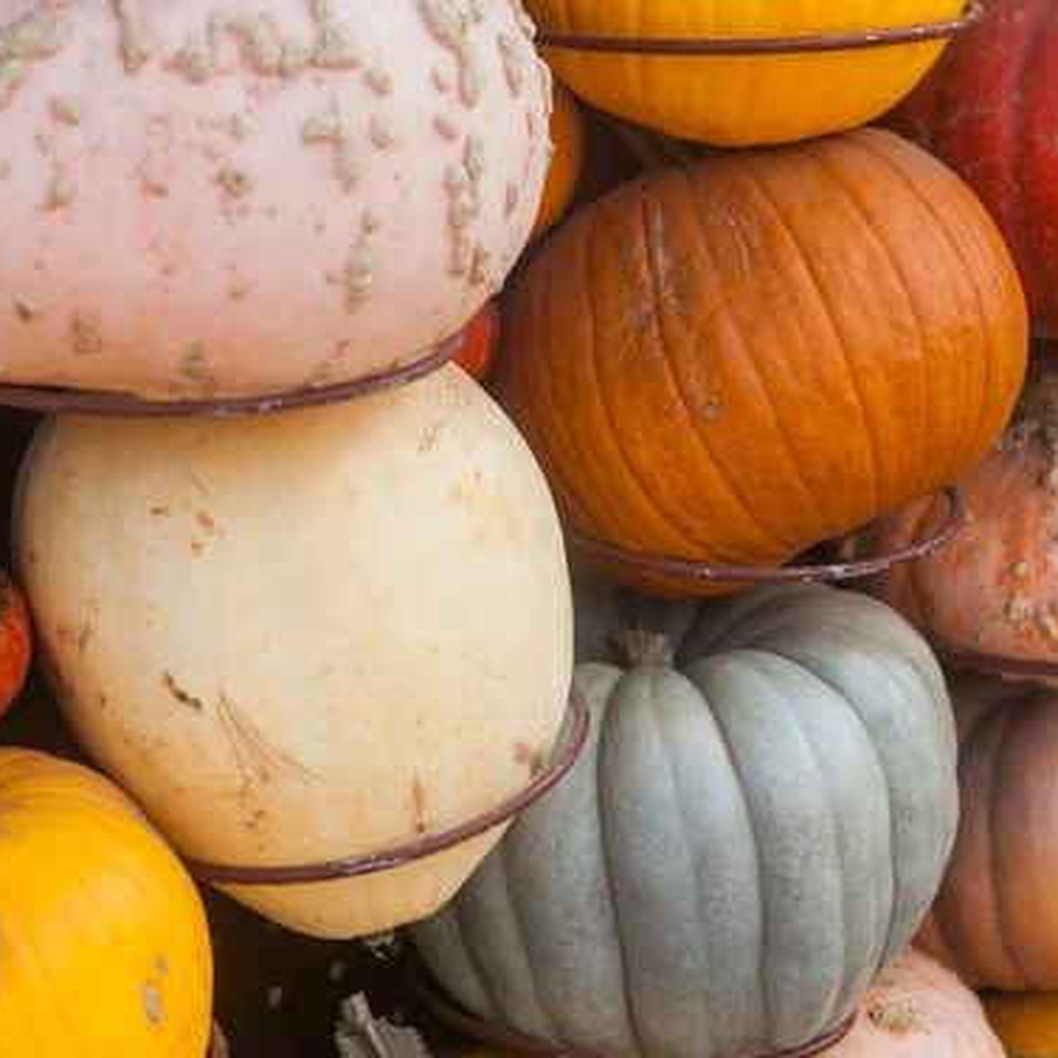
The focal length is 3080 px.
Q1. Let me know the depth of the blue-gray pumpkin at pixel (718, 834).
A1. 1.49 m

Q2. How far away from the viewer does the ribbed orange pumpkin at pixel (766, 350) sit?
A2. 1.51 m

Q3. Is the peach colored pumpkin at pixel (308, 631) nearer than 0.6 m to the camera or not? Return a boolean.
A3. false

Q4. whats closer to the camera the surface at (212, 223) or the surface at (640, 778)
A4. the surface at (212, 223)

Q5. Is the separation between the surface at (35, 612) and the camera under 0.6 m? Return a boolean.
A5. false

